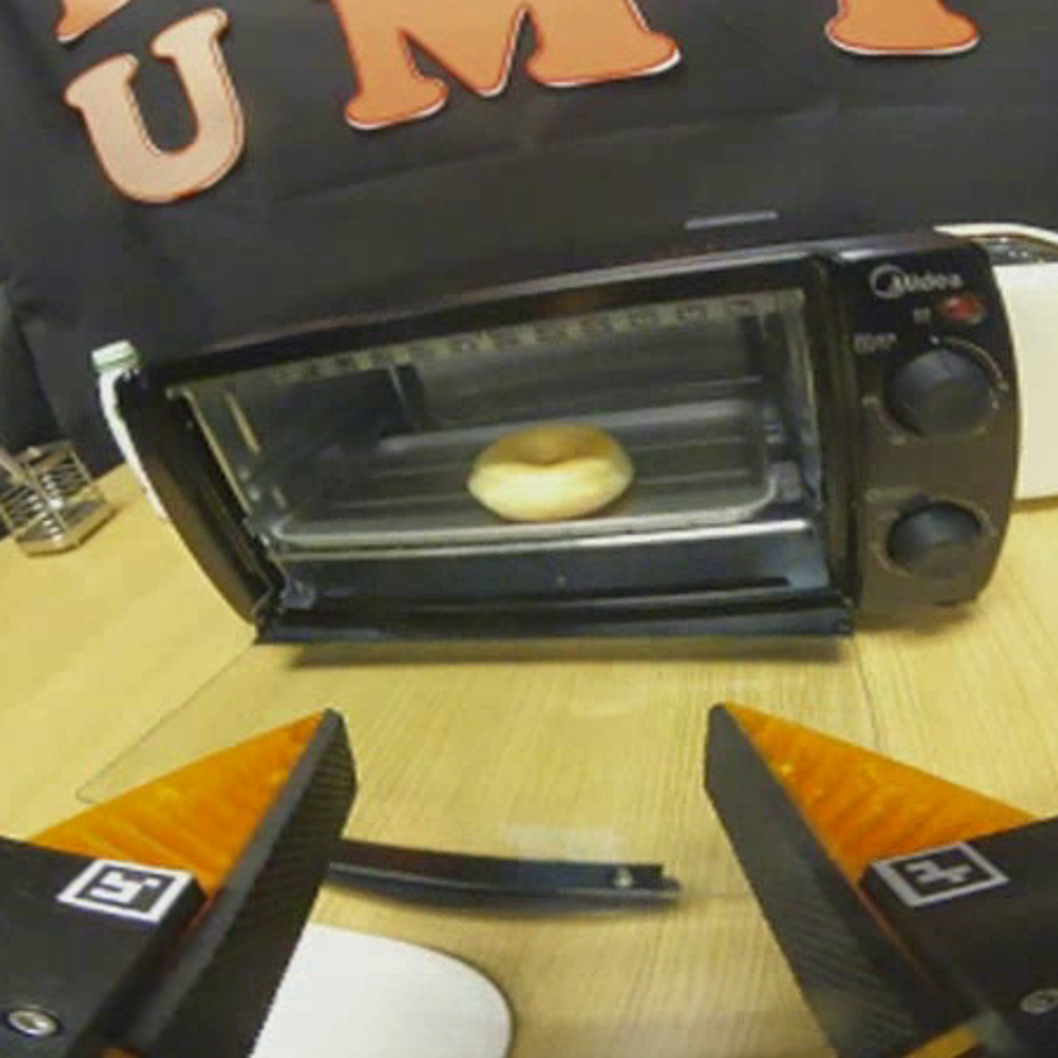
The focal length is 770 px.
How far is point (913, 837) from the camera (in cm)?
8.5
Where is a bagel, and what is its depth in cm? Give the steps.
Location: (547, 477)
Edges: (472, 471), (632, 471)
Size in the image = 632 - 472 = 160 px
Real size ~ 6.9 cm
Distance from the camera = focal length * real size / size in the image = 770 * 6.9 / 160 = 33.2 cm
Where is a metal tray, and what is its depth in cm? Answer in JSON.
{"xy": [389, 505], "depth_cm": 38.4}
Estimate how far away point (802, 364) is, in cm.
24.6
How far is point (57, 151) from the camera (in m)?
1.011
